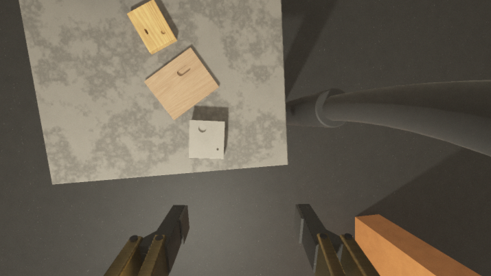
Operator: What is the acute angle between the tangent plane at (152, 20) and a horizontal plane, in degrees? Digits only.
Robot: 0
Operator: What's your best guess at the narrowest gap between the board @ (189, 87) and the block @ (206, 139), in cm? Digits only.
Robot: 2.2
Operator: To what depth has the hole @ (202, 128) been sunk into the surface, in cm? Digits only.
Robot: 0.4
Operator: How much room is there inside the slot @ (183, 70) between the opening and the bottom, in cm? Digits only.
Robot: 0.6
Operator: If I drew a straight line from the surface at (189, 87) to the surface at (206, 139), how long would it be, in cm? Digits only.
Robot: 11.9
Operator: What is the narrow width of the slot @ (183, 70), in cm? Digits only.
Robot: 1.4
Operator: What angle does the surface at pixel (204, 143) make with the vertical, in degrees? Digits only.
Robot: 90
